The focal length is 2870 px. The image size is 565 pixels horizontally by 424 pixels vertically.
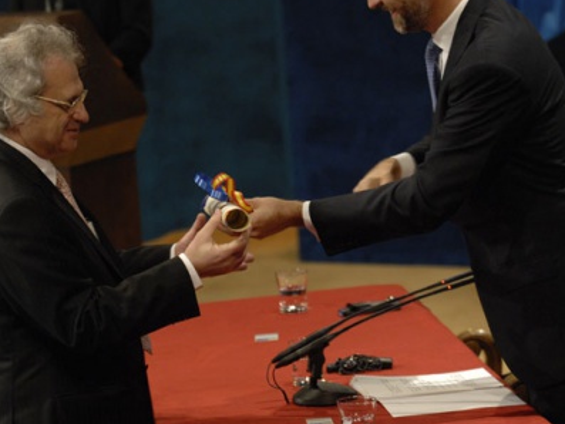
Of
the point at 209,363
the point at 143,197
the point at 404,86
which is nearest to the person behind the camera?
the point at 209,363

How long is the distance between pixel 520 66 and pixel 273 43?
12.1 metres

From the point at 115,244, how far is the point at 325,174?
540 centimetres

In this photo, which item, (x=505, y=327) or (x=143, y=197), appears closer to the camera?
(x=505, y=327)

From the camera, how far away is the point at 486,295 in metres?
6.34

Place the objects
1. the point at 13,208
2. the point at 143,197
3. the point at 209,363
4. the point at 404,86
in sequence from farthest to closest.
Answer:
the point at 143,197 → the point at 404,86 → the point at 209,363 → the point at 13,208

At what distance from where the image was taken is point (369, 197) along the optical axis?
6.44m

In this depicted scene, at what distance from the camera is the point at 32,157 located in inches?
238

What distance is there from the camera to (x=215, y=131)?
18406mm

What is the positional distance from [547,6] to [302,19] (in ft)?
6.03

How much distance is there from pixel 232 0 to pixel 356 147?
8.85 feet

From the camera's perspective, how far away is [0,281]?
572cm

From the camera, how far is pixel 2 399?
5.86 metres

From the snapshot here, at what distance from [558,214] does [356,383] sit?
0.79 meters

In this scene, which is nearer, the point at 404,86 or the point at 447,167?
the point at 447,167

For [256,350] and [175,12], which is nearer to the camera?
[256,350]

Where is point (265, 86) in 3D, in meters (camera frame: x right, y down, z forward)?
(-0.11, -0.80, 18.26)

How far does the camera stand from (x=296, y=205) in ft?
21.7

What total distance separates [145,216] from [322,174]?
2.54 m

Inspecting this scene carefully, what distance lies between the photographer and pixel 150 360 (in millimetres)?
7349

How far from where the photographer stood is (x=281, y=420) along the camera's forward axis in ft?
20.5

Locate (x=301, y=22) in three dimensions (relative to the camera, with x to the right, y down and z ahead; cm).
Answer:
(10, -103, 1562)

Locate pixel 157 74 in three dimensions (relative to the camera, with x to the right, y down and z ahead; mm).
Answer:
(-796, -873, 18264)
